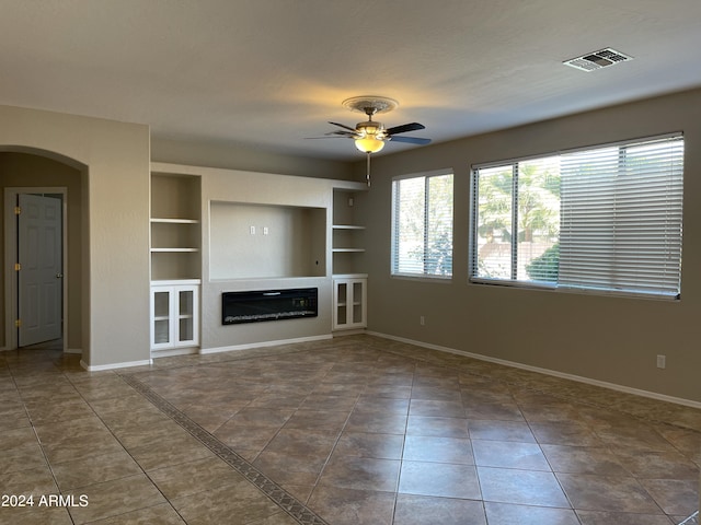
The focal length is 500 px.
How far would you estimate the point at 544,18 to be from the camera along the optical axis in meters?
3.01

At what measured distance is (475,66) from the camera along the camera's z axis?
381 cm

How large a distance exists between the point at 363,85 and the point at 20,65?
265 centimetres

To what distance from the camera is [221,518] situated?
2.54 meters

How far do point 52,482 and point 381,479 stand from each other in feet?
6.31

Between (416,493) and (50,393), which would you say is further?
(50,393)

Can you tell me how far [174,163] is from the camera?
6.60 meters

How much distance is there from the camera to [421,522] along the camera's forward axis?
8.31 feet

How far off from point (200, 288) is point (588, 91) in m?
4.84

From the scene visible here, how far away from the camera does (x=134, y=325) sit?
5770mm

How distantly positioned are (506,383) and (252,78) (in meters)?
3.77

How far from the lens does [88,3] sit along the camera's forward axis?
2857mm

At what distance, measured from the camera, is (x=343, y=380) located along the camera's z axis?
5.24 m

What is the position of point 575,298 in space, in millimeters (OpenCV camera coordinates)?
(2351, 372, 5262)

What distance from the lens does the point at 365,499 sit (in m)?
2.77

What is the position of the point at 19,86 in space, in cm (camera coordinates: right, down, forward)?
(-286, -152, 435)

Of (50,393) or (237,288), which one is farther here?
(237,288)

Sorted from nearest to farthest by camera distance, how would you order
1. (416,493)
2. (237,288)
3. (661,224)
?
(416,493)
(661,224)
(237,288)

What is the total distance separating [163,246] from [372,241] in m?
3.08

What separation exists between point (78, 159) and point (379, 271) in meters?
4.30

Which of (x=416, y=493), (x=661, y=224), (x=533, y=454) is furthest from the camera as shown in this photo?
(x=661, y=224)

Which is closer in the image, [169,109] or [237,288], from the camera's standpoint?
[169,109]

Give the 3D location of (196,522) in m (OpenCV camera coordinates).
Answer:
(-0.77, 1.30, 2.52)
